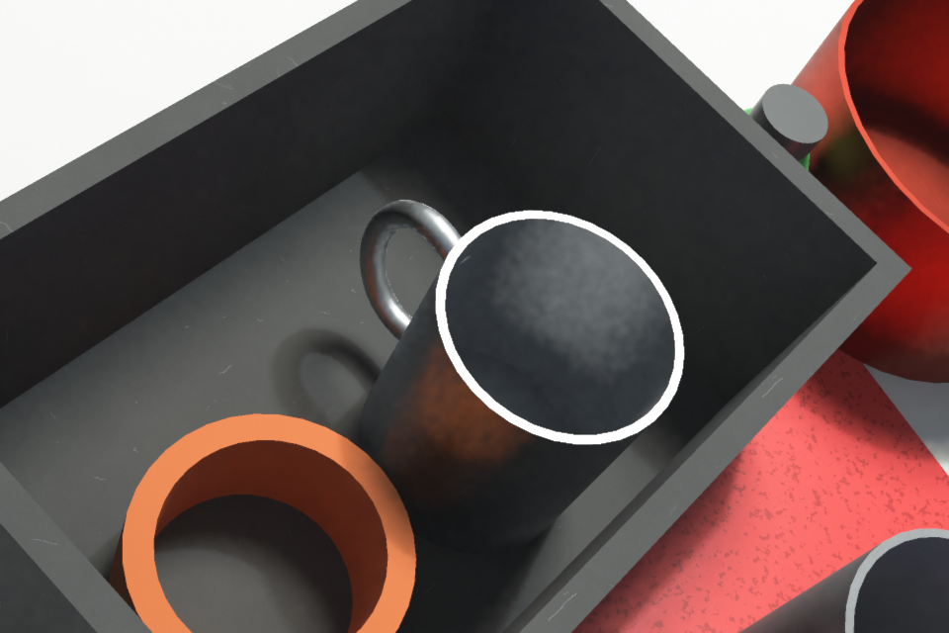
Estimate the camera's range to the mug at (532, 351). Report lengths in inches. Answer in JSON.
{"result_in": 21.4}
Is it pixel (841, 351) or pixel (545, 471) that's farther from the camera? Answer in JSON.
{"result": "pixel (841, 351)"}
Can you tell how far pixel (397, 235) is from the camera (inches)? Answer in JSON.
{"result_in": 22.7}
